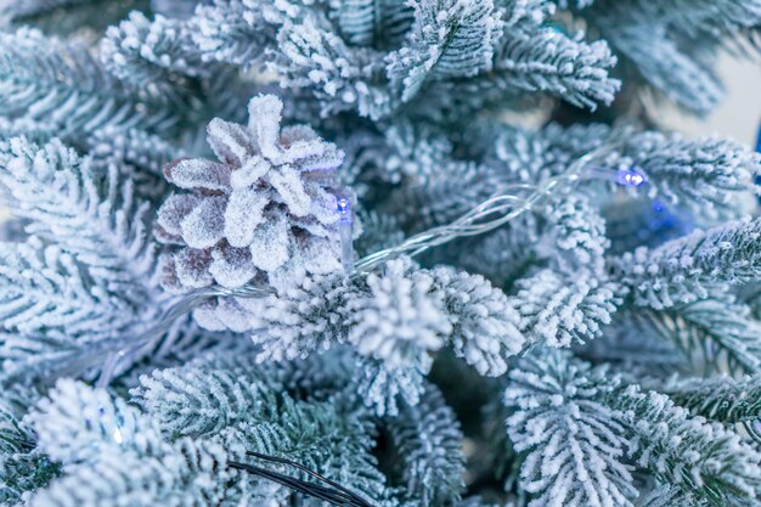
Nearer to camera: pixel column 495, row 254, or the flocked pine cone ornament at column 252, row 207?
The flocked pine cone ornament at column 252, row 207
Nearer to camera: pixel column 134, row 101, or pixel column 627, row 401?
Pixel column 627, row 401
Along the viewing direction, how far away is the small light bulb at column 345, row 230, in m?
0.272m
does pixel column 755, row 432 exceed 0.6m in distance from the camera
No
